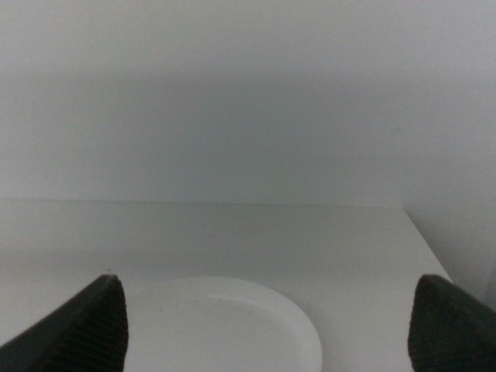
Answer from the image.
Q1. The white bowl at column 223, row 326, left or right of the fingertips, and how much in centimeters?
A1. 2.5 centimetres left

Q2. My camera shows the white bowl at column 223, row 326; should I move up or down in this frame to point straight at it?
A2. down

Q3. How far ahead, along the approach direction, is the white bowl at column 223, row 326 from the gripper fingers in centimeters?
A3. 25.2 centimetres

